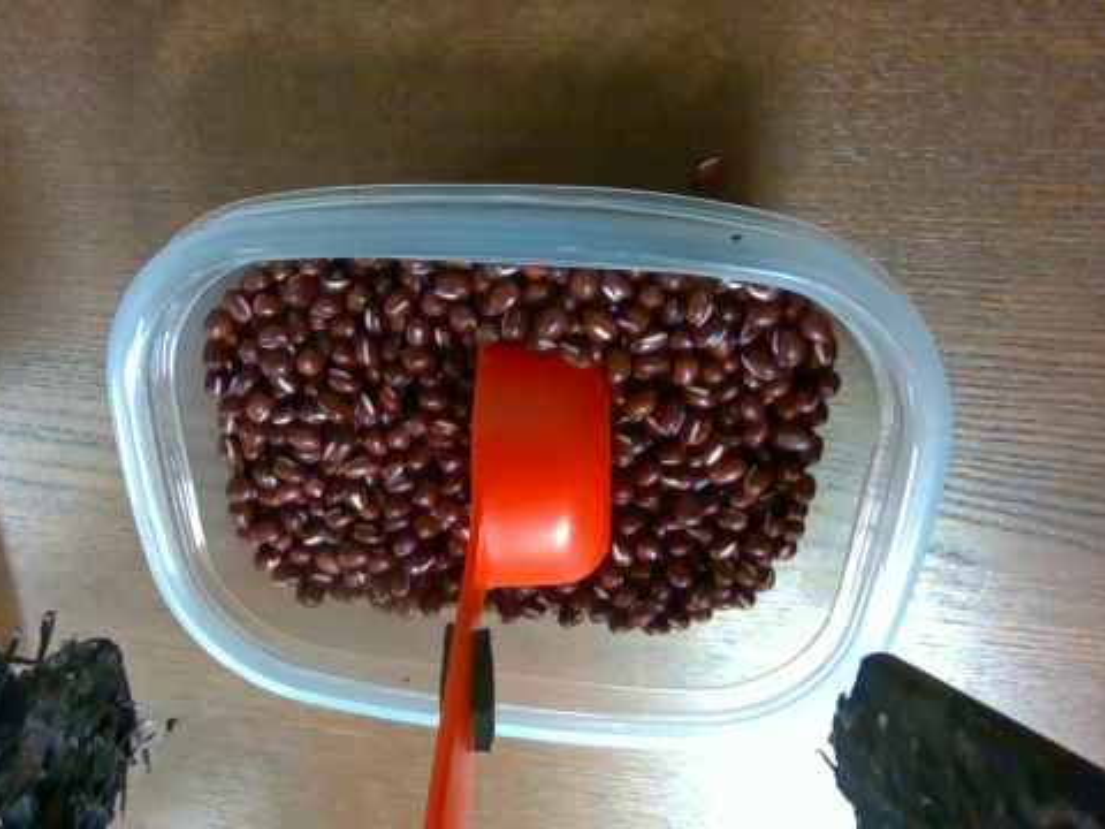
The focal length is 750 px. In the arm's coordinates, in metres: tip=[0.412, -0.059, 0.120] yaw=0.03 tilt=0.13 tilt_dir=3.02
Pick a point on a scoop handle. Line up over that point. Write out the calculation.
Scoop handle: pixel (452, 767)
Spot straight below the gripper: (537, 466)
Gap right in the image ≈ -0.005 m
Gap up in the image ≈ -0.014 m
Image right, in the arm's axes = (cos(yaw), sin(yaw)) = (cos(0.03), sin(0.03)) = (1.000, 0.030)
Image up, in the arm's axes = (-sin(yaw), cos(yaw)) = (-0.030, 1.000)
Move = gap right × image right + gap up × image up = -0.005 × (1.000, 0.030) + (-0.014) × (-0.030, 1.000) = (-0.005, -0.014) m
Goal = tip + move = (0.412, -0.059) + (-0.005, -0.014) = (0.407, -0.073) m
Distance to move = √((-0.005)² + (-0.014)²) = 0.015 m
Lined up before moving (within 0.02 m)? 0.015 < 0.02, so yes
